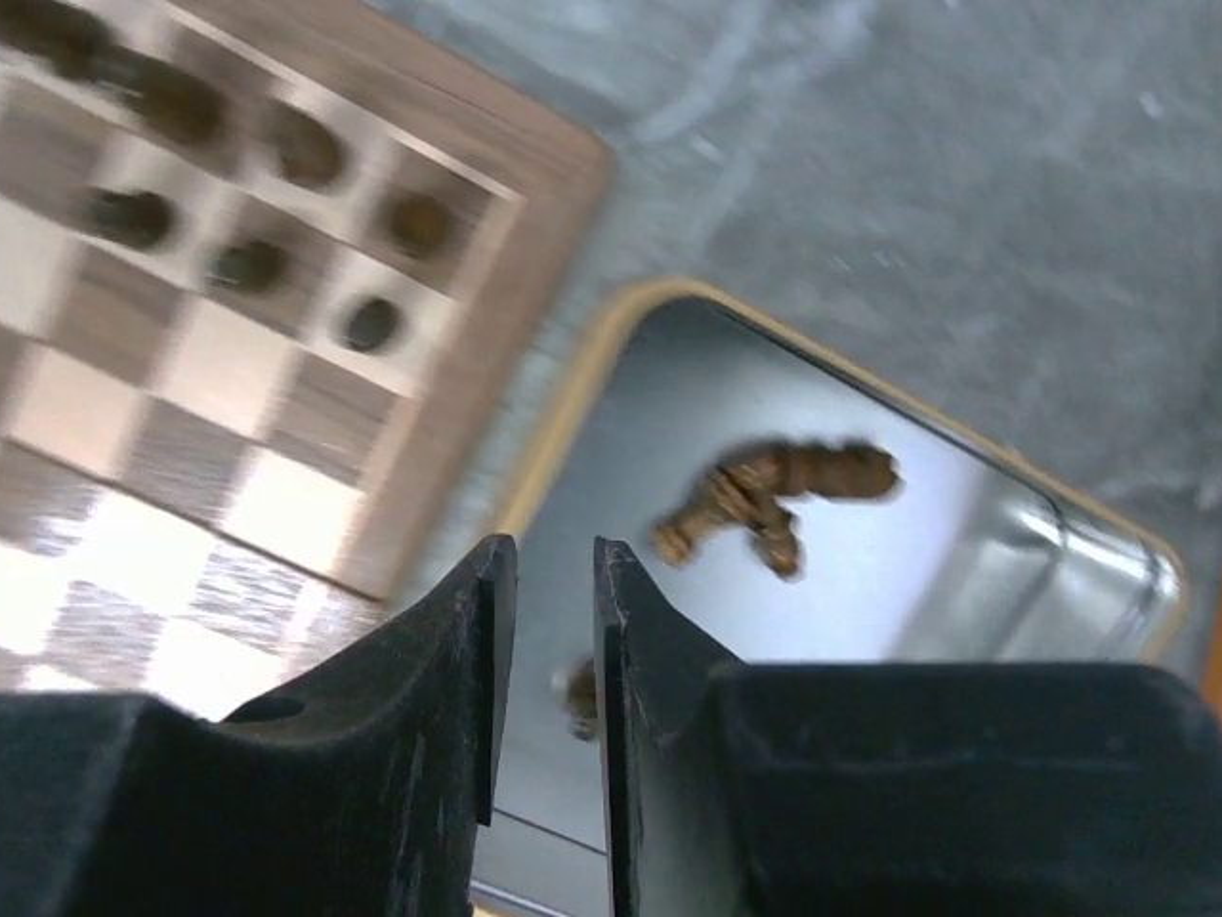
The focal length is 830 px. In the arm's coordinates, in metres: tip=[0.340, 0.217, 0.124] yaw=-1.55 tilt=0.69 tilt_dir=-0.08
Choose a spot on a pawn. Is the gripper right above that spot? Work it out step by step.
Pawn: pixel (128, 218)
Going straight down, the gripper lands at: (540, 452)
Offset right in the image ≈ -0.103 m
Offset up in the image ≈ 0.066 m
Image right, in the arm's axes = (cos(yaw), sin(yaw)) = (cos(-1.55), sin(-1.55)) = (0.021, -1.000)
Image up, in the arm's axes = (-sin(yaw), cos(yaw)) = (1.000, 0.021)
Move = offset right × image right + offset up × image up = -0.103 × (0.021, -1.000) + 0.066 × (1.000, 0.021) = (0.064, 0.104) m
Target = tip + move = (0.340, 0.217) + (0.064, 0.104) = (0.404, 0.321) m
Length of the move = √(0.064² + 0.104²) = 0.122 m
Lined up (within 0.02 m)? 0.122 ≥ 0.02, so no
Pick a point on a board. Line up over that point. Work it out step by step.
Board: pixel (107, 482)
Going straight down, the gripper lands at: (540, 452)
Offset right in the image ≈ -0.120 m
Offset up in the image ≈ -0.004 m
Image right, in the arm's axes = (cos(yaw), sin(yaw)) = (cos(-1.55), sin(-1.55)) = (0.021, -1.000)
Image up, in the arm's axes = (-sin(yaw), cos(yaw)) = (1.000, 0.021)
Move = offset right × image right + offset up × image up = -0.120 × (0.021, -1.000) + (-0.004) × (1.000, 0.021) = (-0.007, 0.120) m
Target = tip + move = (0.340, 0.217) + (-0.007, 0.120) = (0.333, 0.337) m
Length of the move = √((-0.007)² + 0.120²) = 0.120 m
Lined up before the move (within 0.02 m)? 0.120 ≥ 0.02, so no
